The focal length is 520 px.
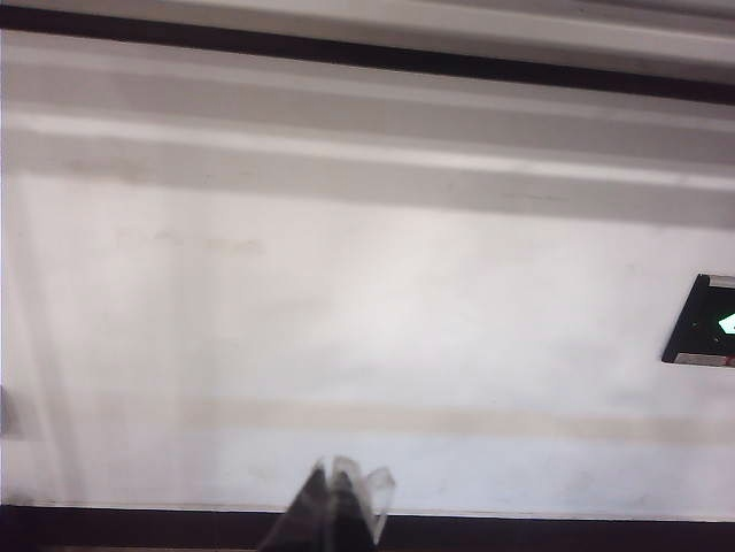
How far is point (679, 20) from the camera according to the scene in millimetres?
331

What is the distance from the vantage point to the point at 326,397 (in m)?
0.477
